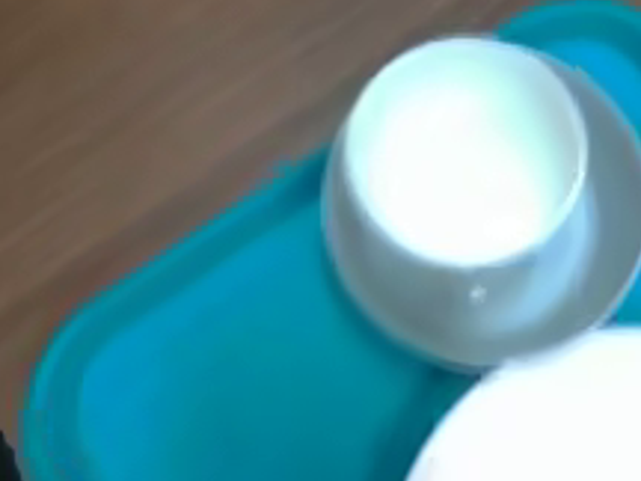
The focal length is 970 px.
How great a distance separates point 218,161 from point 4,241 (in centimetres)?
9.1

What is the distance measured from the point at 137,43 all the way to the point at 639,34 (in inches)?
8.45

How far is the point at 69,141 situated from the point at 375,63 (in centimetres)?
13.1

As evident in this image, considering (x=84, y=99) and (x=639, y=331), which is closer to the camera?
(x=639, y=331)

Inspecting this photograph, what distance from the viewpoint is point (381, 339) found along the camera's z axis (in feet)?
1.282

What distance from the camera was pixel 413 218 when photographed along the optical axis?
0.306m

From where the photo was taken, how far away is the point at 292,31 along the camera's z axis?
0.419 metres

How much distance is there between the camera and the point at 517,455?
36.7 cm

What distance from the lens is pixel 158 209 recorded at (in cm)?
41.3

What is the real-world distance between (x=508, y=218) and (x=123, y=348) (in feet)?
0.571

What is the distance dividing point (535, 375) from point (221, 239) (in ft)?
0.442

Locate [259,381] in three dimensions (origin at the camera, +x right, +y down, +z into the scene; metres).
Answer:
(-0.022, 0.054, 0.394)

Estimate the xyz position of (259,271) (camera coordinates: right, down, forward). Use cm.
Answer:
(-2.3, 1.2, 40.1)

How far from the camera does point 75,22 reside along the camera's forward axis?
431mm

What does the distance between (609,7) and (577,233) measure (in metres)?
0.100

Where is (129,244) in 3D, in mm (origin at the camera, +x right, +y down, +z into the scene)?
(-75, 1, 413)

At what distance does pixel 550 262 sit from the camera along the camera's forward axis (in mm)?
367

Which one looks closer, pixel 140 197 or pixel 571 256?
pixel 571 256

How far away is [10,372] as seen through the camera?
410mm

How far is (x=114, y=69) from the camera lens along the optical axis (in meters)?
0.426
